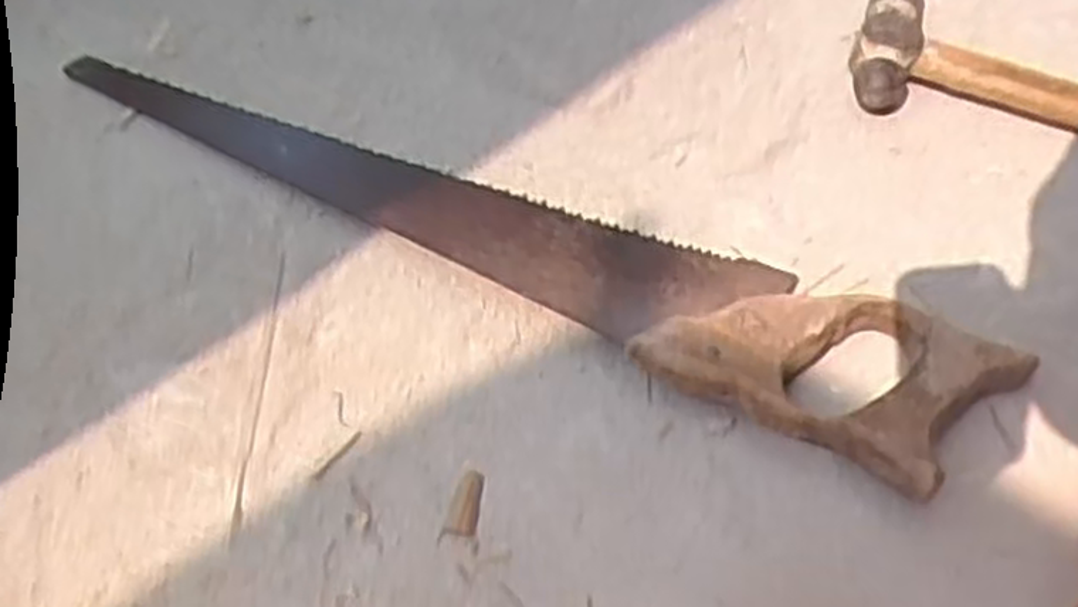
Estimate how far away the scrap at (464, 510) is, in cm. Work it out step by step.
Edges: (478, 471), (455, 536)
Real size ≈ 2.8 cm
Apparent size = √((478 - 455)² + (536 - 471)²) = 69 px
Focal length ≈ 1070 px
Depth = focal length · real size / apparent size = 1070 · 2.8 / 69 = 43.4 cm
